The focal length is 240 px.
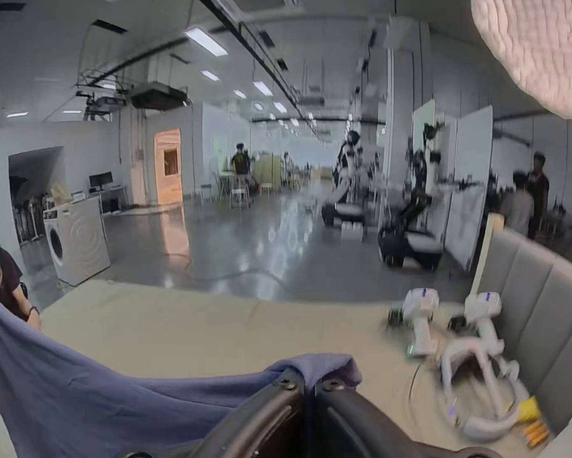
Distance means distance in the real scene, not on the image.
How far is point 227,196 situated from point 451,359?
6622mm

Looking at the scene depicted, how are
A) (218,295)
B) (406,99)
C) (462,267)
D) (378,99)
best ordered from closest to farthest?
(218,295) → (462,267) → (406,99) → (378,99)

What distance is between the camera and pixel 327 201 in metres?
3.96

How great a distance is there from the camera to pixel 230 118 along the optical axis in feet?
22.84

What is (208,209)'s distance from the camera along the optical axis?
18.032 ft

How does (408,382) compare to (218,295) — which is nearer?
(408,382)

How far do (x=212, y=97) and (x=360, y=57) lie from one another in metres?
4.43

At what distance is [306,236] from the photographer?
3.44m

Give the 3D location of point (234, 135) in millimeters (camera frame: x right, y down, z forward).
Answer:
(-1617, -2916, 7089)

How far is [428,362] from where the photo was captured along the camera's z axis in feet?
1.75

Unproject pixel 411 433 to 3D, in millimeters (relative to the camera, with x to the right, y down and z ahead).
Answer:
(263, 434, 332)

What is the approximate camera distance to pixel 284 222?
4.28m

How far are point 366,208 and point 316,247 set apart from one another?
1505 millimetres

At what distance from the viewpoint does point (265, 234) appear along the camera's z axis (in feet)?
11.72

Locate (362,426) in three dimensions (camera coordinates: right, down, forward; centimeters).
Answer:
(2.3, 6.1, 5.4)

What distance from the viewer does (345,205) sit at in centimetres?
379.7

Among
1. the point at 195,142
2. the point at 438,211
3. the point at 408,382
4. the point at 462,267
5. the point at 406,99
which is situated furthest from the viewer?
the point at 195,142

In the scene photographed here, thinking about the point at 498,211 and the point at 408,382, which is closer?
the point at 408,382

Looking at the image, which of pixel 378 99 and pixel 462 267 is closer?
pixel 462 267

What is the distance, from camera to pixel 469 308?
0.59 m

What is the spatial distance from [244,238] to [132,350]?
2.78 m

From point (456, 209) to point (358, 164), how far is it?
5.497ft

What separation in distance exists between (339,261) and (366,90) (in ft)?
18.48
